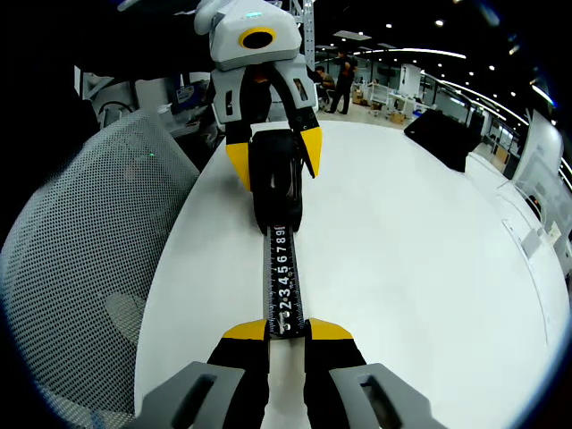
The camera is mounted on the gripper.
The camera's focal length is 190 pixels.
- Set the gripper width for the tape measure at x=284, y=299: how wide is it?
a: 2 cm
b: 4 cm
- a
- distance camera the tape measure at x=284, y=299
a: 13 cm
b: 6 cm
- a
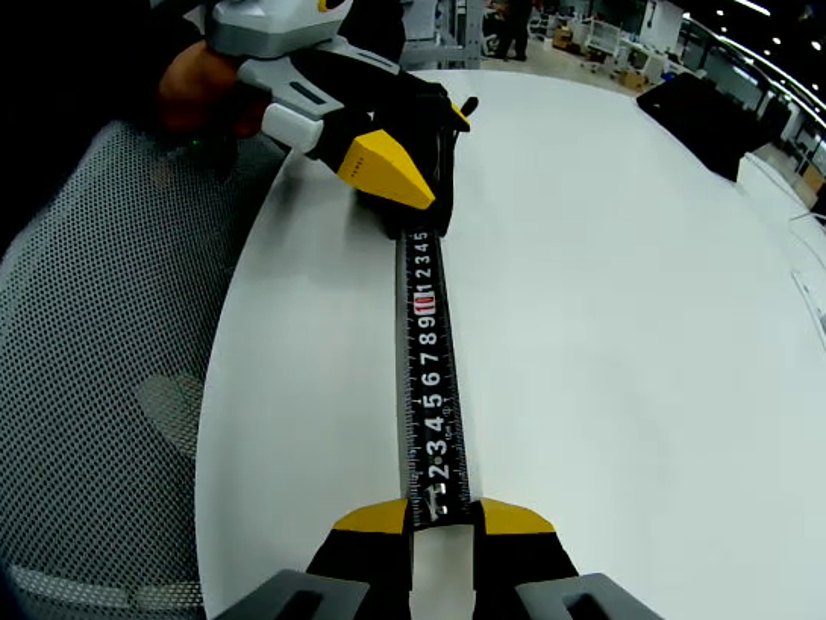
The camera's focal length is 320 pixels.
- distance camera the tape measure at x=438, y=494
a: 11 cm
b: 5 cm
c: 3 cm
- a
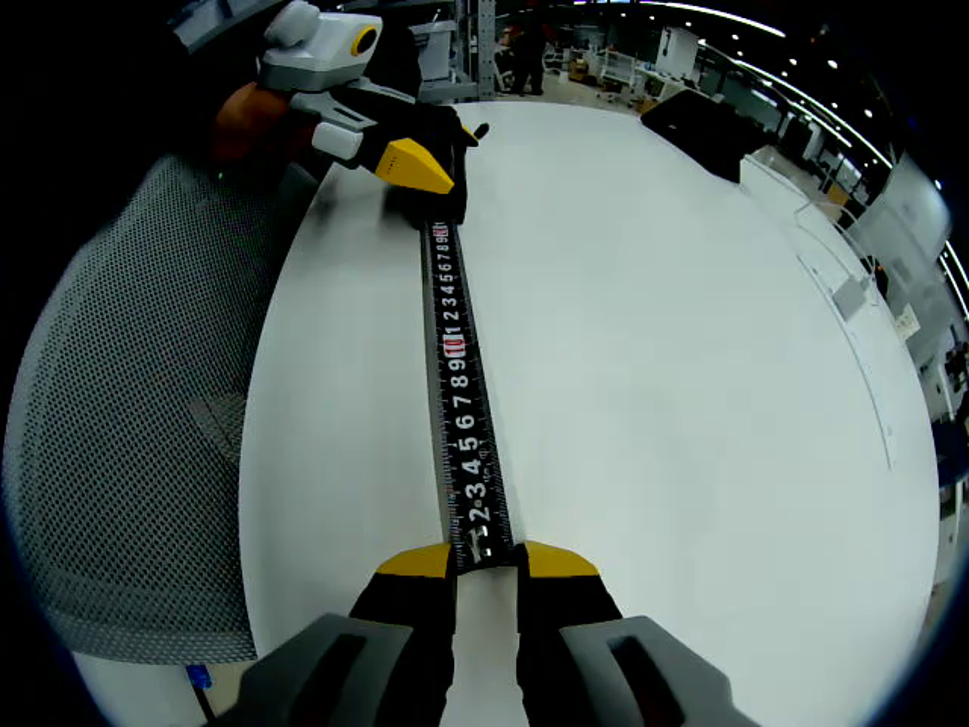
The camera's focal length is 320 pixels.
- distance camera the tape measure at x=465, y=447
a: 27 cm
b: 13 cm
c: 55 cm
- b
